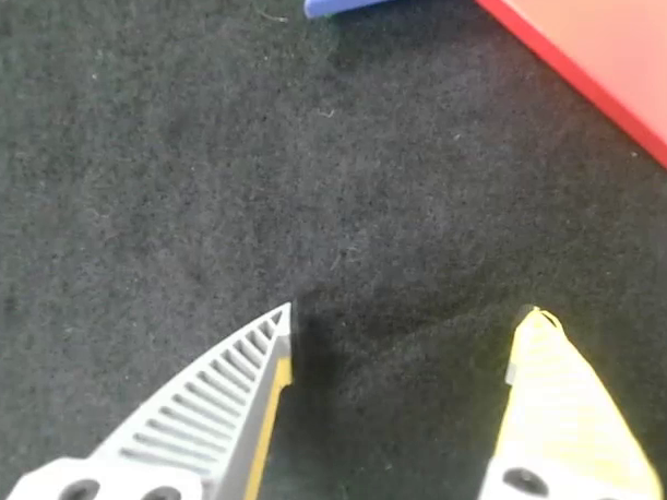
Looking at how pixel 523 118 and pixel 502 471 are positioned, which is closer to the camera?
pixel 502 471

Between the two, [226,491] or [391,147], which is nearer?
[226,491]

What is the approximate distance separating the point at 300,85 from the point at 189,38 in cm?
3.1

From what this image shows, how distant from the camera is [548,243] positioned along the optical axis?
0.410 feet

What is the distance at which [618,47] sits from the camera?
0.114m

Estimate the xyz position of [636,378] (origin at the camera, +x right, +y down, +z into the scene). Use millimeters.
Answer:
(74, 31, 124)

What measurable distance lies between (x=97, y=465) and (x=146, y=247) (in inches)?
2.55

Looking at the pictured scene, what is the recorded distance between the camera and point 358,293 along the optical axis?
126 mm

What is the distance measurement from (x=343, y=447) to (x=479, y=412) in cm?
3.5

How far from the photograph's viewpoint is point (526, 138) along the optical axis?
123mm

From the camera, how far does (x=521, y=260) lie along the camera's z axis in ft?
0.411

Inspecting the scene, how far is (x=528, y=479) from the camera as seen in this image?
0.073 metres

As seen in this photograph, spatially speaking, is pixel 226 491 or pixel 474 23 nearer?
pixel 226 491

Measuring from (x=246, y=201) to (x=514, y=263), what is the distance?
6.9 cm

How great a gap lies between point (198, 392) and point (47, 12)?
0.351 feet

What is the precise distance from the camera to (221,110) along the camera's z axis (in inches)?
4.95

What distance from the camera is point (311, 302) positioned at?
0.413 feet

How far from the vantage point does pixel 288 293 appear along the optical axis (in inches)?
4.96

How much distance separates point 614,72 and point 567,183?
0.027m

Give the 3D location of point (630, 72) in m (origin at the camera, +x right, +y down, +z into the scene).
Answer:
(0.067, -0.040, 0.114)

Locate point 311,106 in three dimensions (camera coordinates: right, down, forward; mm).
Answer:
(-6, -36, 125)
